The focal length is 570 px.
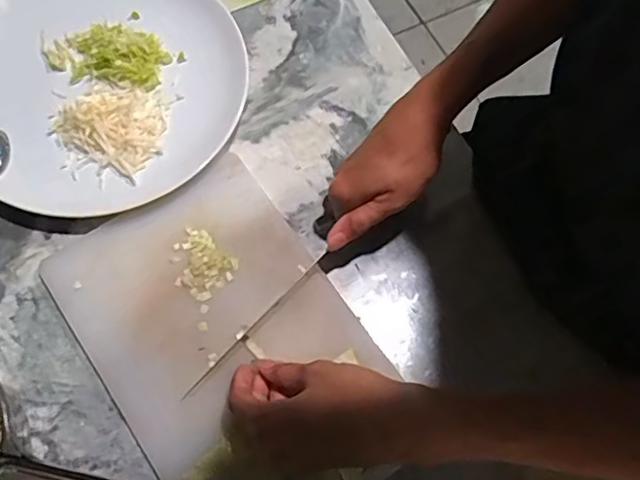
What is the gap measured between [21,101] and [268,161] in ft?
0.766

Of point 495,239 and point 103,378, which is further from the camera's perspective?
point 495,239

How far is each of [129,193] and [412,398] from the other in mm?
285

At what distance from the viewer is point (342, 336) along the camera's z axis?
0.452 metres

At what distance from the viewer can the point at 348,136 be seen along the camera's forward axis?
53.3 cm

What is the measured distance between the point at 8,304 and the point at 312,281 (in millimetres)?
248

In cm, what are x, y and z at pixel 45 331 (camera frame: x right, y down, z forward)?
(-22.0, 7.4, 44.8)

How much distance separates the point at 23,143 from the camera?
0.505 meters

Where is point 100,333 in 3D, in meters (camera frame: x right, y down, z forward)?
(-0.173, 0.074, 0.442)

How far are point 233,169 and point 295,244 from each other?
0.292 feet

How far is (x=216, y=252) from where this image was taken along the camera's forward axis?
469mm

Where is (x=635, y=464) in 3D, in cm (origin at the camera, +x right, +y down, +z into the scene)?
(19.2, 13.7, 35.0)

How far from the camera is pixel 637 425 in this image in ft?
1.192

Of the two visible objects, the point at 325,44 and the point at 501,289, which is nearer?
the point at 501,289

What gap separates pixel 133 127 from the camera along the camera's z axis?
0.499 m

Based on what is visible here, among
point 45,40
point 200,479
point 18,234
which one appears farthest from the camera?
point 45,40

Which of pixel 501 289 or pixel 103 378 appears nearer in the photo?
pixel 103 378

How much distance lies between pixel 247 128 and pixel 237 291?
0.520 feet

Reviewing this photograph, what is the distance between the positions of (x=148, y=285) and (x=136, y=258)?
0.025 meters

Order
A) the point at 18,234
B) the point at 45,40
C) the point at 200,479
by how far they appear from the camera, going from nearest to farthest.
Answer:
1. the point at 200,479
2. the point at 18,234
3. the point at 45,40

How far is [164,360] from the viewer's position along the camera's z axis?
0.439 m

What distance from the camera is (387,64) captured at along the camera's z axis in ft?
1.834

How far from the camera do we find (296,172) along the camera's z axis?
0.515m
